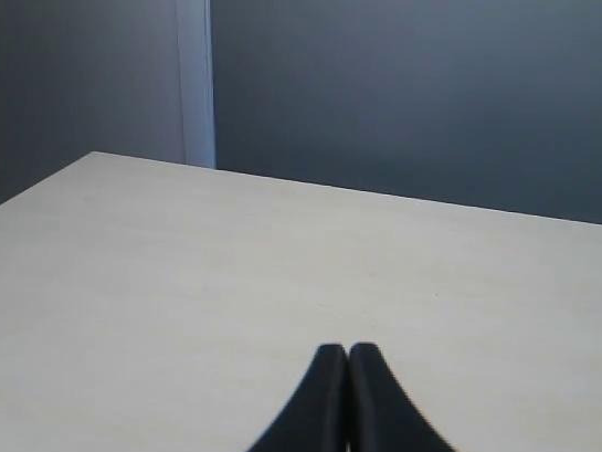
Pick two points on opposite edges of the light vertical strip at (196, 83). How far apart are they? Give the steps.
True span: about 5.1 cm
Edge pixels: (180, 84), (212, 83)
Span in the image = sqrt((212 - 180)^2 + (84 - 83)^2) = 32 px
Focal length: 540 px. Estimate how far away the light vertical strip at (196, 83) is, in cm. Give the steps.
Depth = focal length * true span / span in the image = 540 * 5.1 / 32 = 86.1 cm
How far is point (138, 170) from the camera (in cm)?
71.8
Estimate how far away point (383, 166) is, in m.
0.960
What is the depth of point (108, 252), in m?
0.534
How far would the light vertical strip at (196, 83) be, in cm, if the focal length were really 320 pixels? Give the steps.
Depth = focal length * true span / span in the image = 320 * 5.1 / 32 = 51.0 cm
